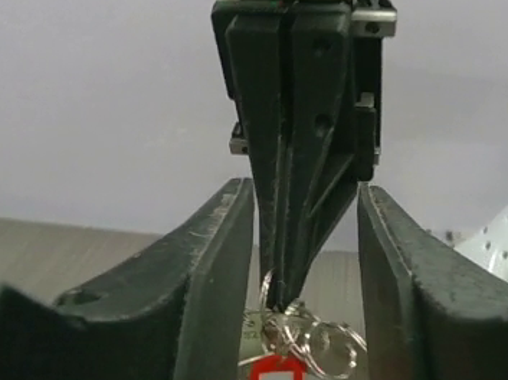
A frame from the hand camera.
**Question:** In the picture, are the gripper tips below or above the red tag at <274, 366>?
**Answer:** above

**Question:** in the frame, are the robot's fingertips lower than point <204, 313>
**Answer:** no

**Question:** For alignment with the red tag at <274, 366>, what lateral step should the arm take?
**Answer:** left 1.2 centimeters

